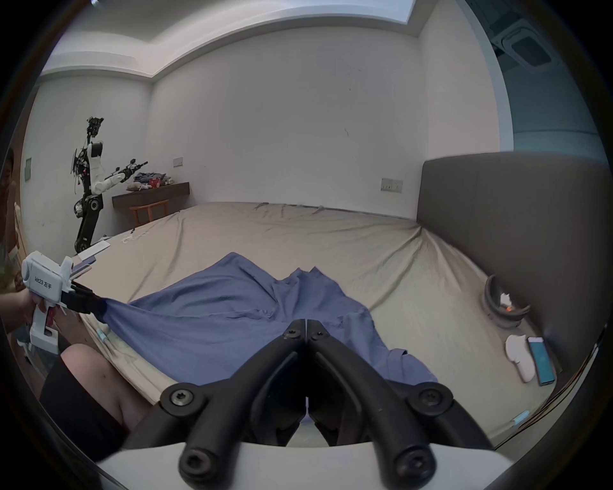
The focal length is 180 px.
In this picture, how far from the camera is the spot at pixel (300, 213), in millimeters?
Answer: Somewhere near 1218 millimeters.
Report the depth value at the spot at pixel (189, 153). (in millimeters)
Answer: It's about 1515 millimeters away.
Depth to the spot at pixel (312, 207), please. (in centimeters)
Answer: I'd estimate 142.5 centimeters.
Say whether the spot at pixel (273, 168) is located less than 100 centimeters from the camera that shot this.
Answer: no
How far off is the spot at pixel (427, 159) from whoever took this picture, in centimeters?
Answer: Around 112.4 centimeters.
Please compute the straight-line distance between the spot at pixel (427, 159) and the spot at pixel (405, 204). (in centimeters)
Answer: ~43.0 centimeters
